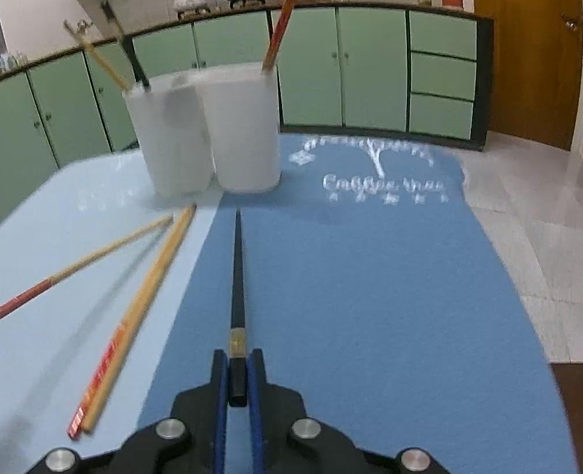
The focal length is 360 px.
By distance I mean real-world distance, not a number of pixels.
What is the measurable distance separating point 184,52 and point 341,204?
79.19 inches

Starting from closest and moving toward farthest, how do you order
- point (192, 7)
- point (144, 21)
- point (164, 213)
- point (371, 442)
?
point (371, 442)
point (164, 213)
point (192, 7)
point (144, 21)

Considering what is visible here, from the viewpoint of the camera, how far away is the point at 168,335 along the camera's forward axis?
210 millimetres

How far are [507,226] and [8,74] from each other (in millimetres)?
2188

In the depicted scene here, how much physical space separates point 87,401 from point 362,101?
76.69 inches

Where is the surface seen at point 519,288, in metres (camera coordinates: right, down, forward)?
(0.724, 0.136, 0.933)

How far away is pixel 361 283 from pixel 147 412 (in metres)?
0.163

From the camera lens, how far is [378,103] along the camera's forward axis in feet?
5.956

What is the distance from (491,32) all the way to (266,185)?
1816 millimetres

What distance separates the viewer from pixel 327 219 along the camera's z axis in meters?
0.312

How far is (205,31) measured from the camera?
177.3 centimetres

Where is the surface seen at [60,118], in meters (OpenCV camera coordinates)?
(-1.126, -0.639, 1.429)

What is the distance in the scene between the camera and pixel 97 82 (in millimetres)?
1675

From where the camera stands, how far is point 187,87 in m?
0.297

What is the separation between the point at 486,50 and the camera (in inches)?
57.19

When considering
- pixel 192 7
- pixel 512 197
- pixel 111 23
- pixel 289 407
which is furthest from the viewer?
pixel 192 7

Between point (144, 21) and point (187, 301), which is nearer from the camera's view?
point (187, 301)

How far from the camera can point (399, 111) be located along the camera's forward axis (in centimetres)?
181.2

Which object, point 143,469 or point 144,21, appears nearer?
point 143,469

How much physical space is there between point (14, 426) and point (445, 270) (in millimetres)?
319

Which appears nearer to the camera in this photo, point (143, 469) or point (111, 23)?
point (143, 469)

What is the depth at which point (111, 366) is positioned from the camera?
0.182m

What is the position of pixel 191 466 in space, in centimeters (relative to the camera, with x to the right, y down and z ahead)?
(-2.0, 5.0, 6.3)
